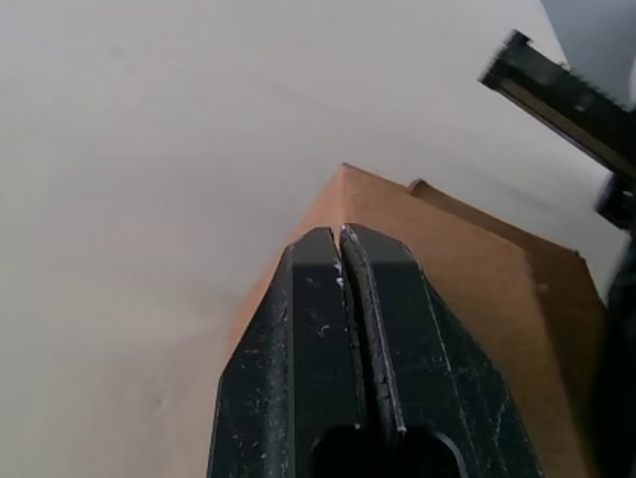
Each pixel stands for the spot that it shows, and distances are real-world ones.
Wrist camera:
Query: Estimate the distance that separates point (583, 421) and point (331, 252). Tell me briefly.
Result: It comes to 57mm.
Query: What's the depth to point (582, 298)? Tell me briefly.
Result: The camera is 132mm from point (582, 298).
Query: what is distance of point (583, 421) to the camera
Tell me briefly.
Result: 106mm.
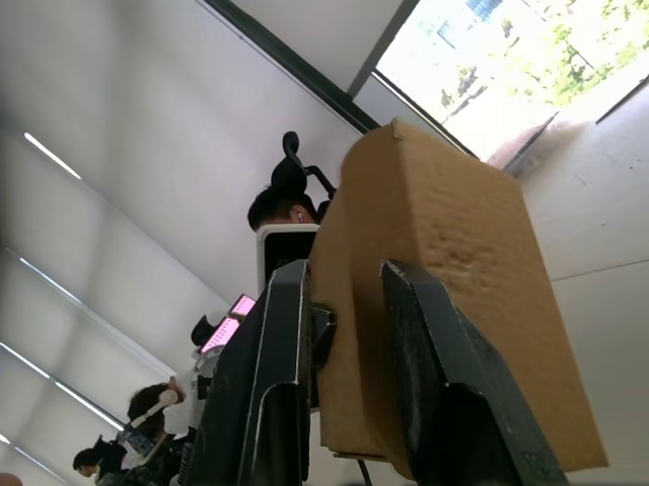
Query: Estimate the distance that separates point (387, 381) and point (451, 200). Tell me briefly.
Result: It comes to 54mm.
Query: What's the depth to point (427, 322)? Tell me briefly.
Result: The camera is 68mm from point (427, 322).
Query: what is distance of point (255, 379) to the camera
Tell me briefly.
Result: 62mm.
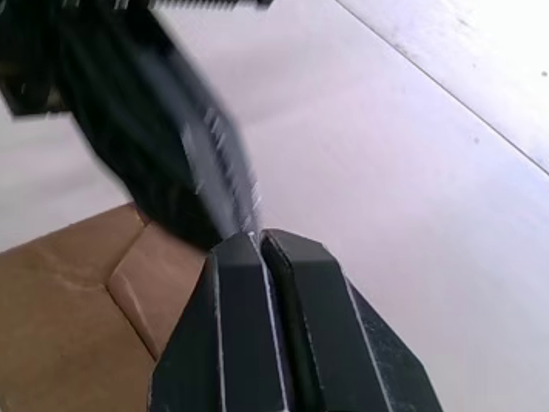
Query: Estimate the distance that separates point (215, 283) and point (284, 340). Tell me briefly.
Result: It comes to 12mm.
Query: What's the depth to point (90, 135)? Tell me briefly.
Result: The camera is 136mm from point (90, 135).
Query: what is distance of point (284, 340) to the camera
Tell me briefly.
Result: 71mm.
